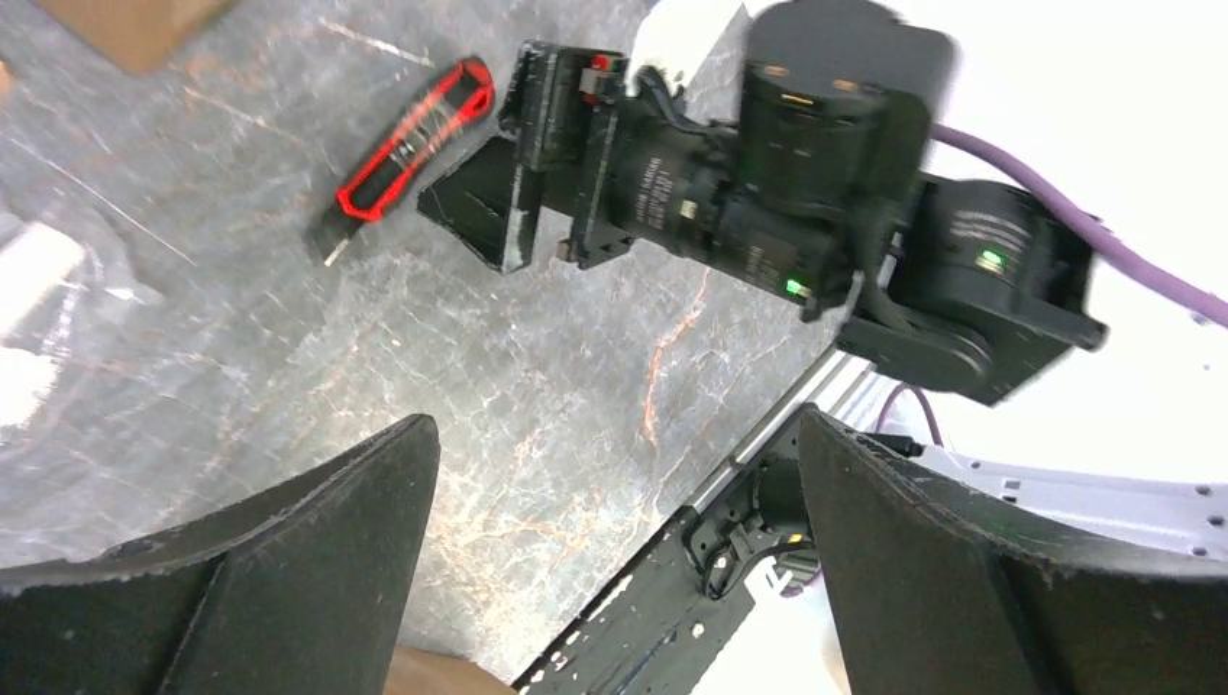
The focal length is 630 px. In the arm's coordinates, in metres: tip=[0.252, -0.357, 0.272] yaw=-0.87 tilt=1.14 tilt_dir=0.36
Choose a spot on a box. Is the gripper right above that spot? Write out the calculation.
Box: at (133, 29)
Spot straight below the gripper: (353, 439)
Error right in the picture ≈ -0.117 m
Error up in the picture ≈ 0.195 m
Picture right, in the arm's axes = (cos(yaw), sin(yaw)) = (cos(-0.87), sin(-0.87)) = (0.645, -0.764)
Picture up, in the arm's axes = (-sin(yaw), cos(yaw)) = (0.764, 0.645)
Move = error right × picture right + error up × picture up = -0.117 × (0.645, -0.764) + 0.195 × (0.764, 0.645) = (0.074, 0.215) m
Goal = tip + move = (0.252, -0.357) + (0.074, 0.215) = (0.326, -0.142) m
Distance to move = √(0.074² + 0.215²) = 0.227 m
Lined up (within 0.02 m)? 0.227 ≥ 0.02, so no
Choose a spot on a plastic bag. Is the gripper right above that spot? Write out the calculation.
Plastic bag: at (70, 290)
Spot straight below the gripper: (353, 439)
Error right in the picture ≈ -0.131 m
Error up in the picture ≈ 0.070 m
Picture right, in the arm's axes = (cos(yaw), sin(yaw)) = (cos(-0.87), sin(-0.87)) = (0.645, -0.764)
Picture up, in the arm's axes = (-sin(yaw), cos(yaw)) = (0.764, 0.645)
Move = error right × picture right + error up × picture up = -0.131 × (0.645, -0.764) + 0.070 × (0.764, 0.645) = (-0.031, 0.145) m
Goal = tip + move = (0.252, -0.357) + (-0.031, 0.145) = (0.221, -0.212) m
Distance to move = √((-0.031)² + 0.145²) = 0.148 m
Lined up (within 0.02 m)? 0.148 ≥ 0.02, so no
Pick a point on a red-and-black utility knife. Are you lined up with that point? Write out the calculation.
Red-and-black utility knife: at (449, 107)
Spot straight below the gripper: (353, 439)
Error right in the picture ≈ 0.041 m
Error up in the picture ≈ 0.209 m
Picture right, in the arm's axes = (cos(yaw), sin(yaw)) = (cos(-0.87), sin(-0.87)) = (0.645, -0.764)
Picture up, in the arm's axes = (-sin(yaw), cos(yaw)) = (0.764, 0.645)
Move = error right × picture right + error up × picture up = 0.041 × (0.645, -0.764) + 0.209 × (0.764, 0.645) = (0.186, 0.103) m
Goal = tip + move = (0.252, -0.357) + (0.186, 0.103) = (0.438, -0.254) m
Distance to move = √(0.186² + 0.103²) = 0.213 m
Lined up (within 0.02 m)? 0.213 ≥ 0.02, so no
